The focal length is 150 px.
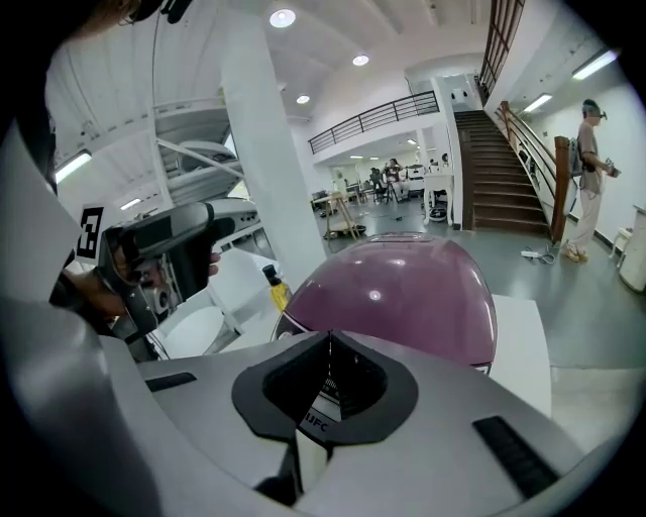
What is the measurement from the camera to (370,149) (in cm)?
548.5

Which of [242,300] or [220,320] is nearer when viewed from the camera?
[220,320]

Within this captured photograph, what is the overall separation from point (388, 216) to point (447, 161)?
159.9 cm

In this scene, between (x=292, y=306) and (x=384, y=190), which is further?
(x=384, y=190)

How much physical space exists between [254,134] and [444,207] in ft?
10.049

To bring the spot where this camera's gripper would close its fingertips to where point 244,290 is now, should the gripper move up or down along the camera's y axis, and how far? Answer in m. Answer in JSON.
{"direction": "down", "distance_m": 0.198}

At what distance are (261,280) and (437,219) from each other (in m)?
2.612

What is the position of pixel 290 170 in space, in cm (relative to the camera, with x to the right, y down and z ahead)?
(-22.1, -47.3, 75.2)

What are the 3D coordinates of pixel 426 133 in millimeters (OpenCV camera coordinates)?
(3299, -4239, 3873)

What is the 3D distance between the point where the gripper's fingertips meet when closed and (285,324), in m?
0.086

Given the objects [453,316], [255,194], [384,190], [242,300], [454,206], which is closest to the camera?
[453,316]

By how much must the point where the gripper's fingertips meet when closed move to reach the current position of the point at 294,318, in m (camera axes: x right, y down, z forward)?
(-0.036, 0.020, 0.063)

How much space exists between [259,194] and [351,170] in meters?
6.500

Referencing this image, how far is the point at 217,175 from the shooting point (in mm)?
777

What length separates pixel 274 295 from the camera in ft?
1.309

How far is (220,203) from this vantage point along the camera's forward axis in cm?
76.4

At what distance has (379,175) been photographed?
14.618 ft

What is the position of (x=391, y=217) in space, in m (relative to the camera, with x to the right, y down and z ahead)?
(1.243, -0.803, 2.964)

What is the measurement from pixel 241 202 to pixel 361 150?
6.535 meters

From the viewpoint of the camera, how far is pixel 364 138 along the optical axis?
16.438ft

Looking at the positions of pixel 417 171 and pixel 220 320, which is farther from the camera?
pixel 417 171

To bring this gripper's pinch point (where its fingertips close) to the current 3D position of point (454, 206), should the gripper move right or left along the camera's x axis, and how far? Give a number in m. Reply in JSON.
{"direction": "right", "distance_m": 1.682}

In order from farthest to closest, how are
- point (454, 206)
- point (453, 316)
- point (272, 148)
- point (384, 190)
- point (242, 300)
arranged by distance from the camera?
point (384, 190), point (454, 206), point (242, 300), point (272, 148), point (453, 316)

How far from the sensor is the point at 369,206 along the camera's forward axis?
14.762 feet

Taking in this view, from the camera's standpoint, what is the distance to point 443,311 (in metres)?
0.118

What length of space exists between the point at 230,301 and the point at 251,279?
0.268 m

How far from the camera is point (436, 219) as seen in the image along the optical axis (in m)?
2.155
